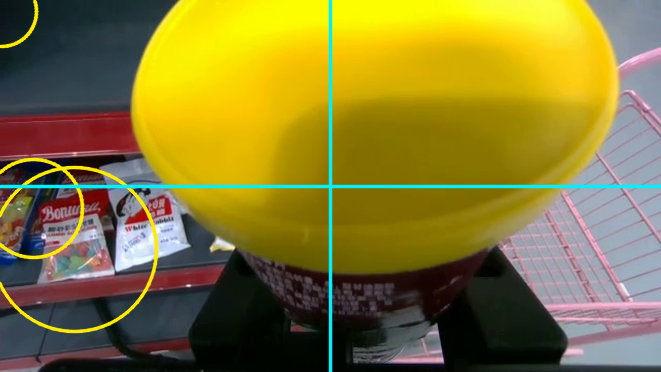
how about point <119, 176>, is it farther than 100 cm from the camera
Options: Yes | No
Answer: No
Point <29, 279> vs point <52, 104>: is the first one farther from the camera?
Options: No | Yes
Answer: Yes
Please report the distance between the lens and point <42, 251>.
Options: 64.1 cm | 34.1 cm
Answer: 64.1 cm
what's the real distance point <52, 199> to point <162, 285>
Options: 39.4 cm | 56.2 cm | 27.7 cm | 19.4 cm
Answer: 27.7 cm
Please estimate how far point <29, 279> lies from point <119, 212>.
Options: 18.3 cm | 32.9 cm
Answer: 18.3 cm
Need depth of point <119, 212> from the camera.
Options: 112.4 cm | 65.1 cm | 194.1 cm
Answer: 65.1 cm
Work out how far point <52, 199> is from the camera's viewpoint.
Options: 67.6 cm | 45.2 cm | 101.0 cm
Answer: 67.6 cm
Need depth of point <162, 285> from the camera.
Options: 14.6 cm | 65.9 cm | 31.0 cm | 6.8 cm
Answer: 65.9 cm
